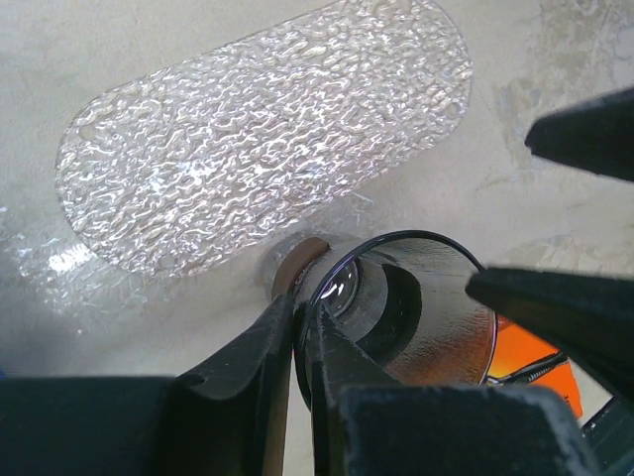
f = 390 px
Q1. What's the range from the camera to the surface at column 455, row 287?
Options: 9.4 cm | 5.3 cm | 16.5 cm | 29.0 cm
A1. 16.5 cm

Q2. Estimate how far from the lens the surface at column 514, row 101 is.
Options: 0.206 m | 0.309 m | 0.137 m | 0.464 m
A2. 0.309 m

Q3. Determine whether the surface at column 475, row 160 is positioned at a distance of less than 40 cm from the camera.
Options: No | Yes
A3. Yes

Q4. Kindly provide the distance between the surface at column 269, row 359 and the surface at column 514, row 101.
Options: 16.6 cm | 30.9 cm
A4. 30.9 cm

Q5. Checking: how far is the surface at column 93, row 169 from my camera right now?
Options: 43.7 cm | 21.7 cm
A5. 21.7 cm

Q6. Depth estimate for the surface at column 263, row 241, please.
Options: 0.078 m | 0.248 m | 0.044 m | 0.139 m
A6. 0.248 m

